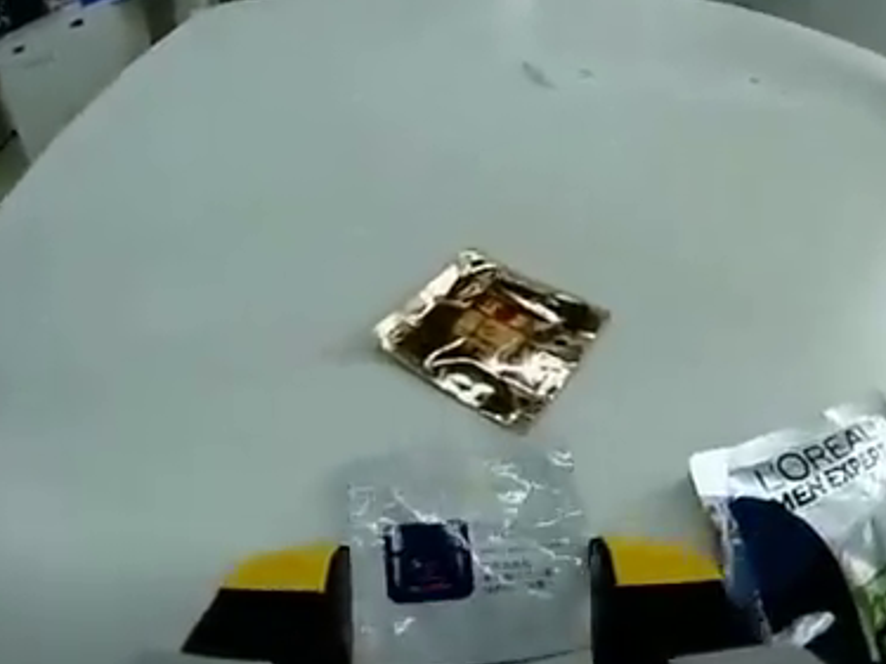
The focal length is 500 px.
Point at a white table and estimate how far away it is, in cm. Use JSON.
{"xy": [180, 272], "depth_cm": 20.1}
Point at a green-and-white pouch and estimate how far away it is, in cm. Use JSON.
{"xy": [863, 568], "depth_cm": 10.6}
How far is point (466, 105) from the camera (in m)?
0.317
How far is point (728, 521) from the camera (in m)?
0.125
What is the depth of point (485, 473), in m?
0.135
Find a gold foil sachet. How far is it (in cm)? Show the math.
Position in the image: (492, 334)
Endpoints: (421, 289), (569, 378)
Size in pixels = sqrt((569 - 421)^2 + (378 - 289)^2) = 173 px
Actual size: about 6.5 cm
Depth = focal length * actual size / size in pixels = 500 * 6.5 / 173 = 18.8 cm
